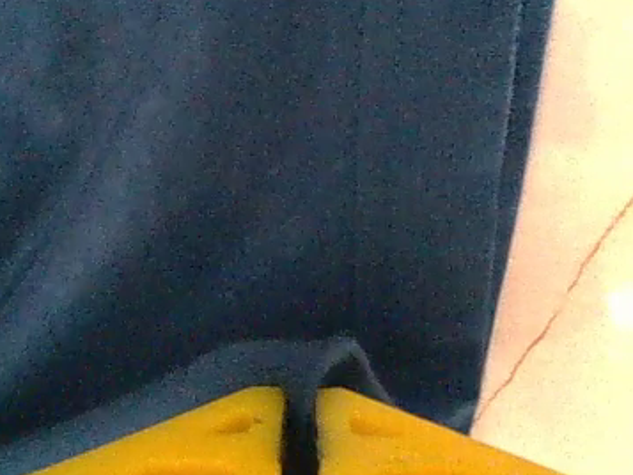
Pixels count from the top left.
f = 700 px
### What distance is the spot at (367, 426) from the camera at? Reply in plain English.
Close to 82 millimetres.

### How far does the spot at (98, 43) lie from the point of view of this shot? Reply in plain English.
Its depth is about 122 millimetres.

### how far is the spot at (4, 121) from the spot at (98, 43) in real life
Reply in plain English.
~25 millimetres

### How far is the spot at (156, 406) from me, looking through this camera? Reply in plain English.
It's roughly 140 millimetres from the lens.

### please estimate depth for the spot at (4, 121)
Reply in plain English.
The camera is 129 millimetres from the spot at (4, 121).

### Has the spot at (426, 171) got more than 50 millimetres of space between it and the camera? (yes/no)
Yes

